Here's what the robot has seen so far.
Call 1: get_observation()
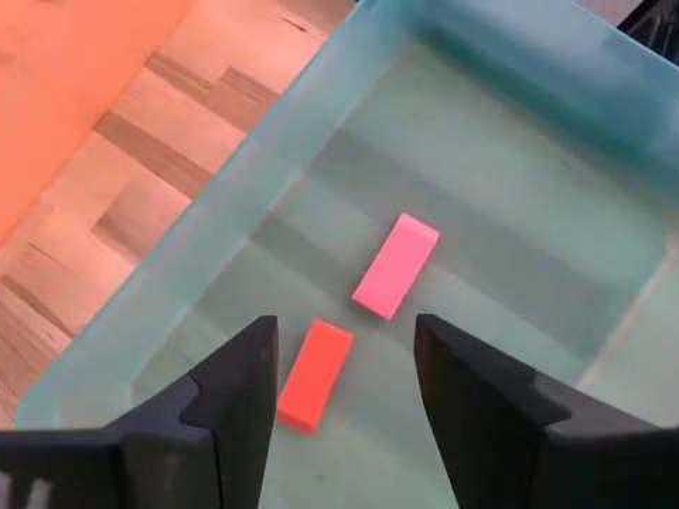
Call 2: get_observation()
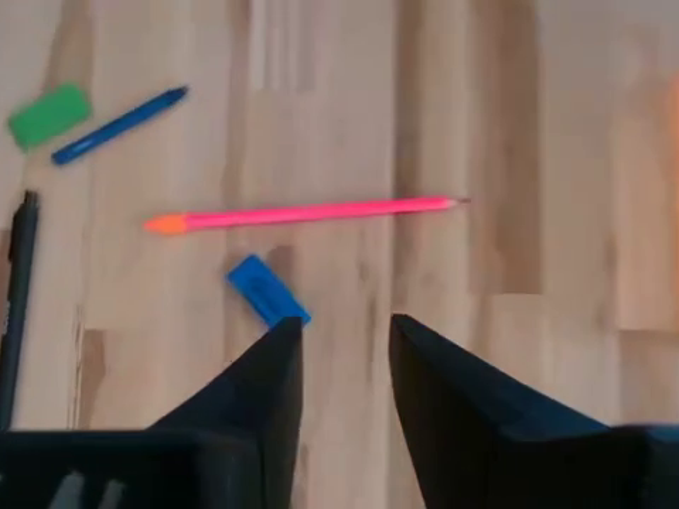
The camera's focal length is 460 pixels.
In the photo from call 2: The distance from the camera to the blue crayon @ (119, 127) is 26.1 cm.
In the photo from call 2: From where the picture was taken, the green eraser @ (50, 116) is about 25.9 cm away.
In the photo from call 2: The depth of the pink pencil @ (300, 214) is 26.4 cm.
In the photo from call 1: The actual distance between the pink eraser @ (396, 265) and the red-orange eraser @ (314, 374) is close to 6.4 cm.
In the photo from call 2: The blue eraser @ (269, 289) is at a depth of 25.9 cm.
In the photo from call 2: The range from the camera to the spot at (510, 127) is 27.9 cm.
